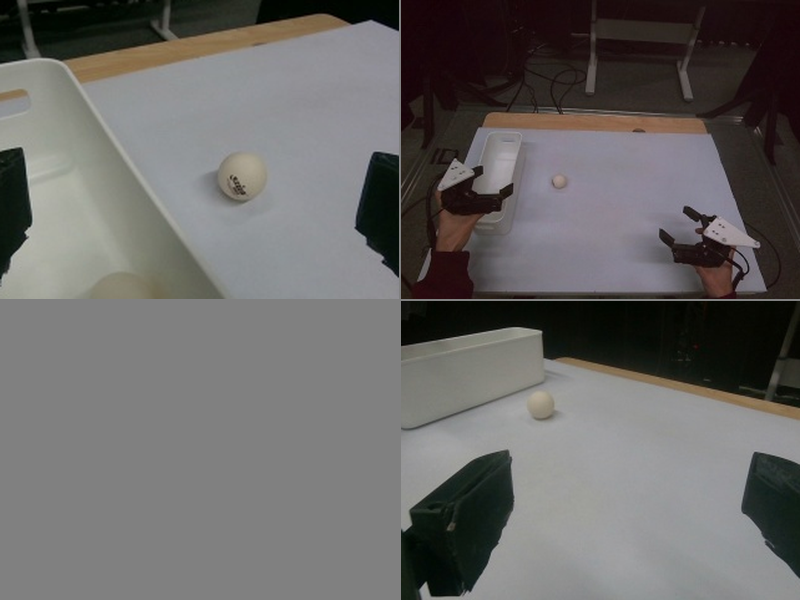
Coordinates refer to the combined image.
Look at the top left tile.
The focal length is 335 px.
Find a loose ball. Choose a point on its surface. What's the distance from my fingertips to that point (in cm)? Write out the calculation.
Where the fingertips would meet: at (191, 173), depth ≈ 11.4 cm
Loose ball: at (241, 175), depth ≈ 26.1 cm
Forward = object depth − fingertip depth = 26.1 − 11.4 = 14.7 cm
Right of the fingertips ≈ 5.2 cm
Down from the fingertips ≈ 1.2 cm
Total distance = √(forward² + right² + down²) = √(14.7² + 5.2² + 1.2²) = 15.6 cm
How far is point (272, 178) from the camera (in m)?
0.31
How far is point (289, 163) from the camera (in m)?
0.32
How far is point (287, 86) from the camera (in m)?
0.43
